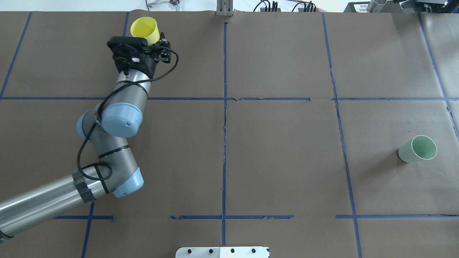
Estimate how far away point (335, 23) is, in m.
1.022
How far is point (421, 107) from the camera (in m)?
0.892
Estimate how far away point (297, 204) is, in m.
0.770
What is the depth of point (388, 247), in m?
0.733
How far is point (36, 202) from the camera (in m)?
0.514
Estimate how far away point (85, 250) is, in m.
0.716
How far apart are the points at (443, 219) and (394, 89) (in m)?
0.448
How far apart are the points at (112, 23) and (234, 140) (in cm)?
70.1
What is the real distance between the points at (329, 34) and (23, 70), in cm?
117.8
